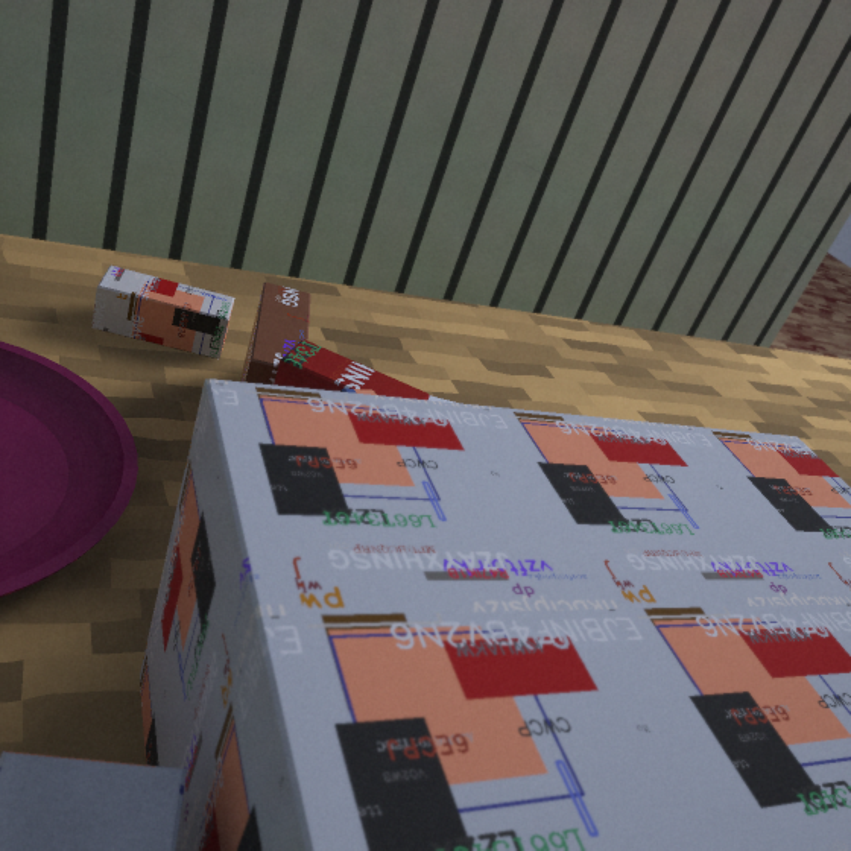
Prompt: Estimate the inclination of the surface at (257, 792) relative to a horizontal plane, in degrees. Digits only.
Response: 90

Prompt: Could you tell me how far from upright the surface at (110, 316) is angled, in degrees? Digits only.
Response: 0

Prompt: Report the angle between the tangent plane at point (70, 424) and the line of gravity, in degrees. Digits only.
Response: 69

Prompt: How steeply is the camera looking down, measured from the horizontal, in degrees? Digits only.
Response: 31

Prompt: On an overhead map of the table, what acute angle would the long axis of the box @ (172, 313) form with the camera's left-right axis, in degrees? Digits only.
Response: 4

